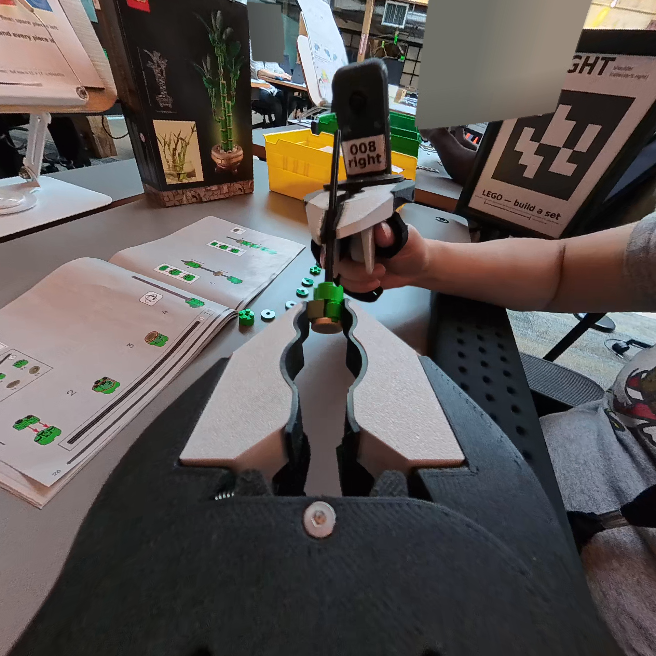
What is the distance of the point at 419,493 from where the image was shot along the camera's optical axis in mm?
60

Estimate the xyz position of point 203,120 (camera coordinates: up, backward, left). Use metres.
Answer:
(0.329, -0.436, 0.198)

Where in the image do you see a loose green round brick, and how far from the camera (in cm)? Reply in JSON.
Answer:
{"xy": [246, 317], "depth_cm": 28.4}

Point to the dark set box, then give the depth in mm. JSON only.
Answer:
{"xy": [184, 99], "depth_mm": 404}

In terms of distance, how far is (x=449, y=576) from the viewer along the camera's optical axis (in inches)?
1.71

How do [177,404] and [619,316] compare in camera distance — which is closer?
[177,404]

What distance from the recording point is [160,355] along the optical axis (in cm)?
24.0

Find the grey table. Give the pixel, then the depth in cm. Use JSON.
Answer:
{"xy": [390, 312], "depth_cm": 35.1}

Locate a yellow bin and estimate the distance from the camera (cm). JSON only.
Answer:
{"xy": [294, 163], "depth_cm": 54.5}

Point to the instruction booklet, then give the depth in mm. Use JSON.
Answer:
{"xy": [106, 337], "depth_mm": 243}

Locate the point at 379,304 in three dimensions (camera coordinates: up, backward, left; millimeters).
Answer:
(30, -358, -67)

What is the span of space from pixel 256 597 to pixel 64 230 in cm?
48.9

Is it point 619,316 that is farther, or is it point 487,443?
point 619,316

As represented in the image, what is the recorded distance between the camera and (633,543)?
188mm

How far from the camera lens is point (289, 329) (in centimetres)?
10.9

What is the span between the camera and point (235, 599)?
4.1 centimetres

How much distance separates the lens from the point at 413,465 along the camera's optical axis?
0.206ft

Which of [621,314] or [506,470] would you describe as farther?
[621,314]

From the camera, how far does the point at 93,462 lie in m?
0.176

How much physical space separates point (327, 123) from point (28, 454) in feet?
2.833

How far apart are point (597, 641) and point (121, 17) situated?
565 mm

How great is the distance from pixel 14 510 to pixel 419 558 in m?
0.226

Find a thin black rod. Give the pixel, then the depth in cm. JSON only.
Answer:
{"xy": [331, 209], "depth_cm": 16.2}
